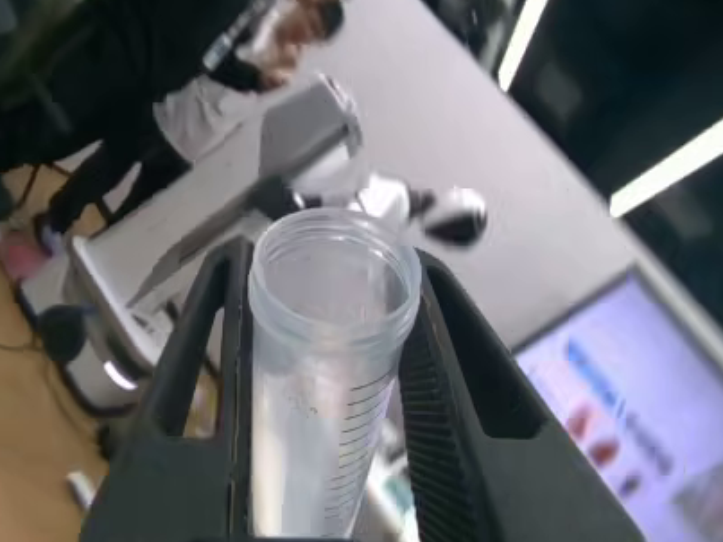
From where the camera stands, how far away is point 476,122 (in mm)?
3258

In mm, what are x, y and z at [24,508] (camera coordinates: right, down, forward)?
(-825, 584, 1305)

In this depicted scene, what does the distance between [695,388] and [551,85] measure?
8.781ft

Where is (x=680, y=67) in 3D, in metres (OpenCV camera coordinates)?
(1.852, -1.195, 3.743)

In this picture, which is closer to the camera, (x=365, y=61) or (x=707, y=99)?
(x=365, y=61)

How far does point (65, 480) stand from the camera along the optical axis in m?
1.508

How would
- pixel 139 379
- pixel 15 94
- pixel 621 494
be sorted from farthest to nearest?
pixel 621 494 > pixel 139 379 > pixel 15 94

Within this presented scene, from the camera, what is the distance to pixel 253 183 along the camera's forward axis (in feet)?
6.258

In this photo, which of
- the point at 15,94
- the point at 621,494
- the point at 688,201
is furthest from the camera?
the point at 688,201

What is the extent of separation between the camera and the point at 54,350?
181.5 cm

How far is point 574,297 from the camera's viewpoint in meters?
3.069

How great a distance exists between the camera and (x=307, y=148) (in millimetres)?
1900

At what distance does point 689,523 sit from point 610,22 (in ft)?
9.805

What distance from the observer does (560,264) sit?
122.06 inches

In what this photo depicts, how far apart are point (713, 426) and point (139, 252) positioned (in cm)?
238.8

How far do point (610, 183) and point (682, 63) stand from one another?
954 millimetres

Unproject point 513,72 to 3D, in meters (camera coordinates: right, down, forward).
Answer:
(1.097, -1.456, 4.520)

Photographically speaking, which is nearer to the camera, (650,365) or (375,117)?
(650,365)

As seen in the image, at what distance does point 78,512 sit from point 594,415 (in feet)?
6.940

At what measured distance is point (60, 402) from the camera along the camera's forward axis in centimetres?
171.4

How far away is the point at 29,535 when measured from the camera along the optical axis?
1264 mm

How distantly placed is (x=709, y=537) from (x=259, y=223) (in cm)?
221.1

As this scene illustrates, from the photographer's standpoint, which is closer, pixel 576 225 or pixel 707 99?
pixel 576 225
